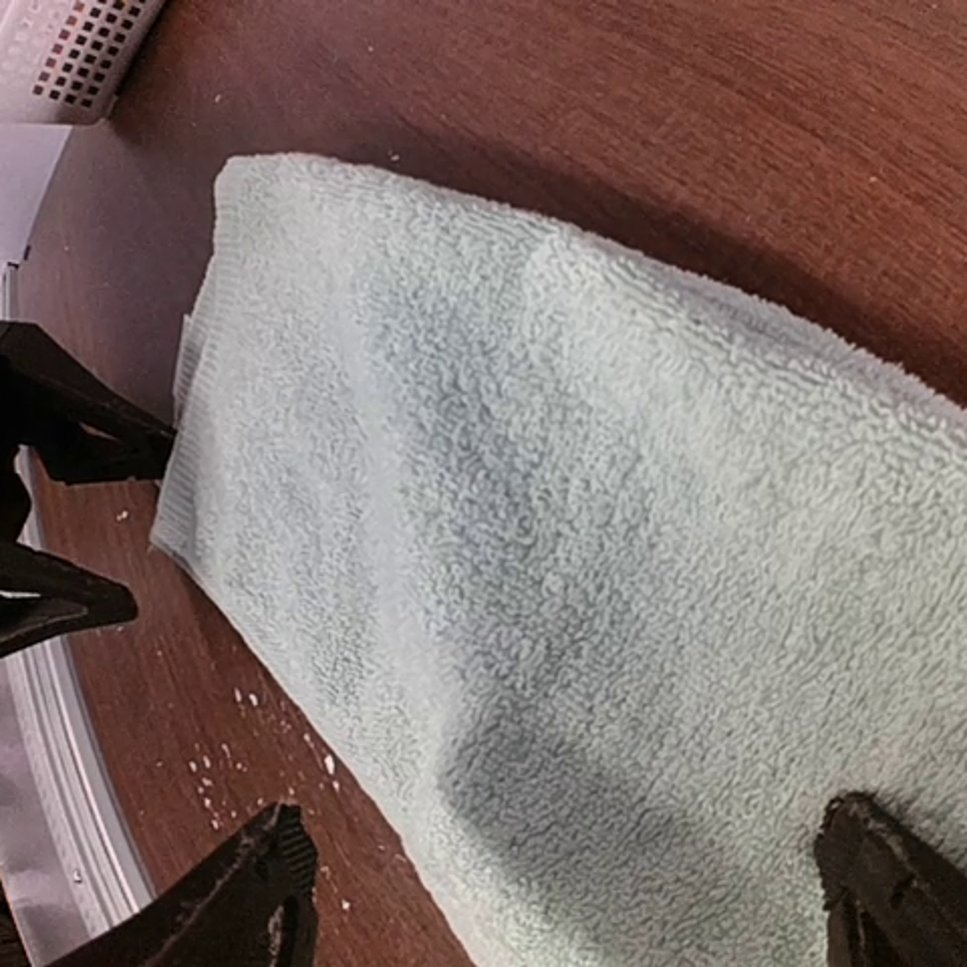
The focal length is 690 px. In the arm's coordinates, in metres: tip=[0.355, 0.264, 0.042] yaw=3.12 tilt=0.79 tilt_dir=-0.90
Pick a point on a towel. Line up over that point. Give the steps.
Towel: pixel (621, 569)
Where the gripper would land: (613, 820)
Gap right in the image ≈ 0.004 m
Gap up in the image ≈ 0.042 m
Image right, in the arm's axes = (cos(yaw), sin(yaw)) = (cos(3.12), sin(3.12)) = (-1.000, 0.022)
Image up, in the arm's axes = (-sin(yaw), cos(yaw)) = (-0.022, -1.000)
Move = gap right * image right + gap up * image up = 0.004 * (-1.000, 0.022) + 0.042 * (-0.022, -1.000) = (-0.005, -0.042) m
Target = tip + move = (0.355, 0.264) + (-0.005, -0.042) = (0.350, 0.222) m
Distance to move = sqrt((-0.005)^2 + (-0.042)^2) = 0.042 m
Lined up already (within 0.02 m)? 0.042 >= 0.02, so no
